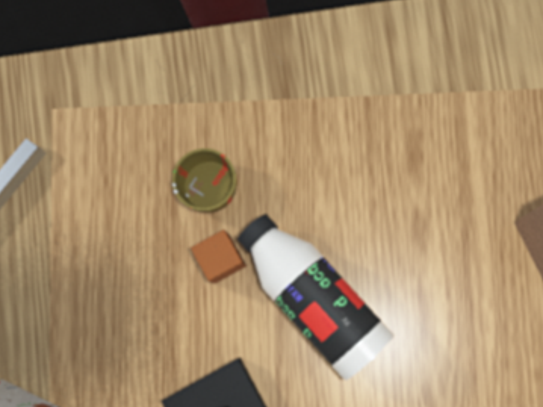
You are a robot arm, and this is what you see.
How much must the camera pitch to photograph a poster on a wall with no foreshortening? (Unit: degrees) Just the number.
77
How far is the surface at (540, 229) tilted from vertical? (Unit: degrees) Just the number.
0
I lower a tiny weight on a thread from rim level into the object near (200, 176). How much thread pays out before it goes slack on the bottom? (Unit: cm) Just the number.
2
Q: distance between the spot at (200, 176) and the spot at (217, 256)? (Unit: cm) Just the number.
8
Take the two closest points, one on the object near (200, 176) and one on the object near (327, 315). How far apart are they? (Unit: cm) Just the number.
3
